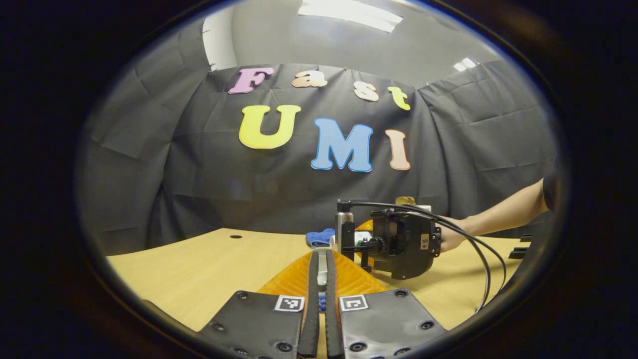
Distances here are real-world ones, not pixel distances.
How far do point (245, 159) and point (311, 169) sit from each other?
1.195ft

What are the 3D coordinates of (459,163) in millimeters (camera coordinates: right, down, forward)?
(837, -137, 705)

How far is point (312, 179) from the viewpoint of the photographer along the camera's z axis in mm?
833

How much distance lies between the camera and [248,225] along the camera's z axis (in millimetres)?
766

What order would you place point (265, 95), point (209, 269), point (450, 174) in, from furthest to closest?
1. point (265, 95)
2. point (450, 174)
3. point (209, 269)

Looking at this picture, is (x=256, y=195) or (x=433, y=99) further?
(x=433, y=99)

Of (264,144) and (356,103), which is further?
(356,103)

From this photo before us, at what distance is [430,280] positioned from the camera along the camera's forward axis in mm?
236

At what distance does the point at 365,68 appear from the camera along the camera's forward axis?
1.066 metres

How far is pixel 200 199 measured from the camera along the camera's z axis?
0.713m

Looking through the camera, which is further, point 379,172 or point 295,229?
point 379,172

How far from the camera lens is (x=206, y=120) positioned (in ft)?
2.466

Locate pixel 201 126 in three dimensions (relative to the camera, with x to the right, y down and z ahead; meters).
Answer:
(-0.782, -0.416, 0.741)

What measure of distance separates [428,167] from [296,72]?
121.8 centimetres

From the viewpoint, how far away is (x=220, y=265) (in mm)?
313

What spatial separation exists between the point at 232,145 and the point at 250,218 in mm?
464

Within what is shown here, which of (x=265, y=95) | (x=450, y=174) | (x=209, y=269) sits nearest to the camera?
(x=209, y=269)

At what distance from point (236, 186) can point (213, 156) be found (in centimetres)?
25.8

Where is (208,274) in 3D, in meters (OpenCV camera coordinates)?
(-0.271, 0.244, 0.240)

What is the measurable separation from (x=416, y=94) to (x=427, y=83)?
40.3 cm

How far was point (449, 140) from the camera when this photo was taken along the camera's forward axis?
785 mm

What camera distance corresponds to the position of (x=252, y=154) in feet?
2.605

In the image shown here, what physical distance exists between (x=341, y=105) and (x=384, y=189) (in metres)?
0.643
